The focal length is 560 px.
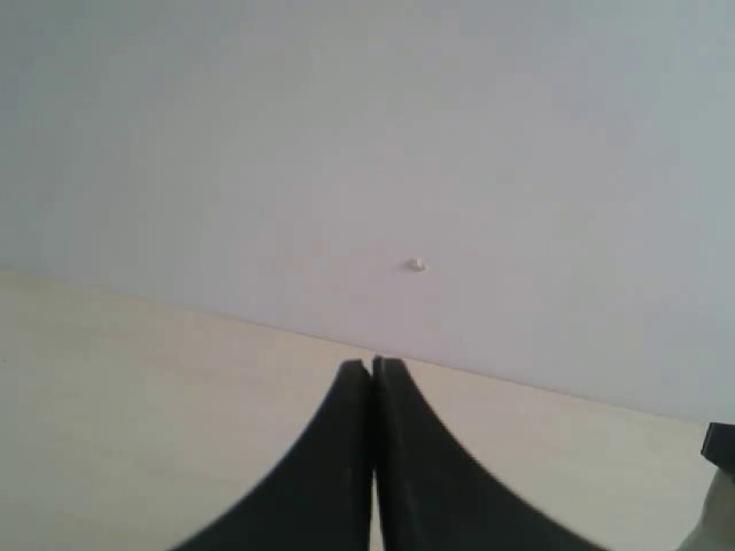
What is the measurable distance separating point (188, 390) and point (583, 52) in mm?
520

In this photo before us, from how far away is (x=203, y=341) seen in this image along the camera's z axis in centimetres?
62.5

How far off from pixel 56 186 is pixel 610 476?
66.8 centimetres

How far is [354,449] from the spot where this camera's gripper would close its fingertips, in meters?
0.038

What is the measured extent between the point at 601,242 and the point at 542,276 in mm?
76

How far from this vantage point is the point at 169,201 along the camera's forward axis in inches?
24.94

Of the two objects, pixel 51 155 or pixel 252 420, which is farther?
pixel 51 155

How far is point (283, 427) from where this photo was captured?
518mm

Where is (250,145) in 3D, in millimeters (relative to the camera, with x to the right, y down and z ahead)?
(-124, -114, 615)

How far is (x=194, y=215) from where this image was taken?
25.19 inches

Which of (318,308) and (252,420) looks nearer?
(252,420)

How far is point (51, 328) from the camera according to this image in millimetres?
565

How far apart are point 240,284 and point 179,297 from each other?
0.075m

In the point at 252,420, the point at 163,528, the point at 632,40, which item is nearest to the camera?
the point at 163,528

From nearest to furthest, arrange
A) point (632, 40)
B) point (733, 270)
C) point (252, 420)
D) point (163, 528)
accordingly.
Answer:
point (163, 528), point (252, 420), point (632, 40), point (733, 270)

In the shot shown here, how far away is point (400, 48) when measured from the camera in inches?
23.03

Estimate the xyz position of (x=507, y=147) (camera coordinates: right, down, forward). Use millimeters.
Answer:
(156, -113, 624)

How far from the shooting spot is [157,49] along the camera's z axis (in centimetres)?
57.9

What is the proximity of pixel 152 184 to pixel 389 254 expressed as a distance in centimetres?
27.7

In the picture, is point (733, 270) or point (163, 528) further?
point (733, 270)

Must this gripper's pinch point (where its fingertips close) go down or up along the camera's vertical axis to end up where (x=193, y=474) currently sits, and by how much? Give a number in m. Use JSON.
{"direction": "down", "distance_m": 0.139}

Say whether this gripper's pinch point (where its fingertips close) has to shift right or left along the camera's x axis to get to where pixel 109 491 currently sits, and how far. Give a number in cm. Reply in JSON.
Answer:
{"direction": "left", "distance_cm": 17.8}

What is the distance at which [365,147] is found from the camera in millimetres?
619

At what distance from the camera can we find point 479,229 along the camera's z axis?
655mm

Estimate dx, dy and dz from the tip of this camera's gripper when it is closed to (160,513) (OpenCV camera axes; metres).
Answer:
(-0.142, 0.148, 0.270)

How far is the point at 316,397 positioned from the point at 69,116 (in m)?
0.391

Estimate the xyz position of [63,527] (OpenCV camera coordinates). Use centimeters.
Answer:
(-18.9, 17.4, 35.8)
